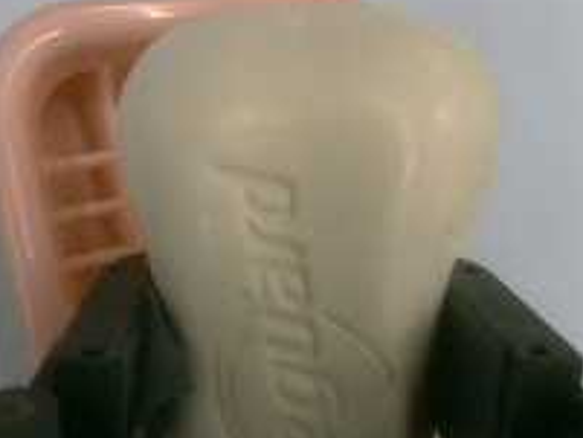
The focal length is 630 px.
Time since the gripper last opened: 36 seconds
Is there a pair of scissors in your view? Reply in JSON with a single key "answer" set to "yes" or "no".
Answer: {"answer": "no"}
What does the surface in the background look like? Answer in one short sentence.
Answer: It is a plain, pale bluish-grey surface.
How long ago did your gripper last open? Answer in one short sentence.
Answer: My gripper last opened 36 seconds ago.
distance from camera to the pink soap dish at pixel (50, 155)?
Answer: 11.9 centimetres
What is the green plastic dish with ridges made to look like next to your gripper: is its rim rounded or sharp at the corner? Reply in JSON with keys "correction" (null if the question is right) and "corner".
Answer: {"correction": "The ridged dish is pink, not green.", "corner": "rounded"}
